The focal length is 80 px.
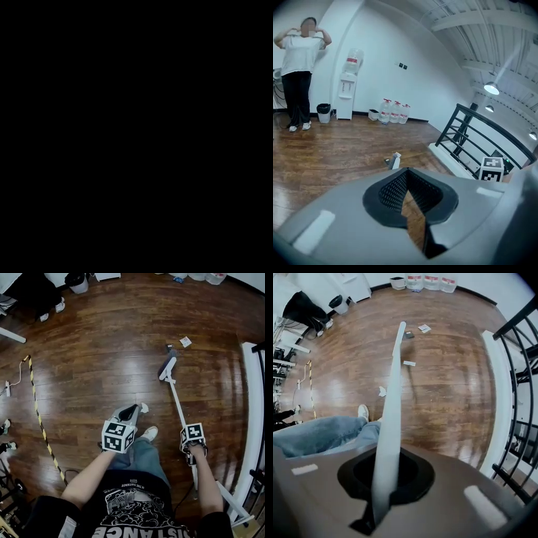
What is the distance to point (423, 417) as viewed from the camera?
67.4cm

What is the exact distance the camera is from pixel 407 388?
0.660 meters

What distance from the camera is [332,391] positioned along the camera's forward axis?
688 millimetres

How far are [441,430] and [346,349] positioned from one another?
4.295ft

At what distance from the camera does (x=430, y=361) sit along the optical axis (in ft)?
2.087

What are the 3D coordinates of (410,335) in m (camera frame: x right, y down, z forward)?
(0.074, -0.666, 0.617)

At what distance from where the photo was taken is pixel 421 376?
0.649 m

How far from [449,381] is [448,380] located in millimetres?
13

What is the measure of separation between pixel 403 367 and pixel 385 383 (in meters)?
0.212

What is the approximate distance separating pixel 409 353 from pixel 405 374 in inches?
7.94

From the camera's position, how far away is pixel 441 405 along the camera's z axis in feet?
2.170

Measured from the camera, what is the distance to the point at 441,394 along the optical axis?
0.655 meters

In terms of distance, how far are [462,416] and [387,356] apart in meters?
0.860

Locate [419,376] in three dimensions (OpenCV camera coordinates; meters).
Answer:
(0.124, -0.246, 0.649)

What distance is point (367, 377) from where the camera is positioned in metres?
0.663

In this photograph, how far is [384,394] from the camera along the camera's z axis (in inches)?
26.36

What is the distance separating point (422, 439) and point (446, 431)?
223 mm

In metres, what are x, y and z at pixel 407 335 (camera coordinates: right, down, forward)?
(0.044, -0.669, 0.617)
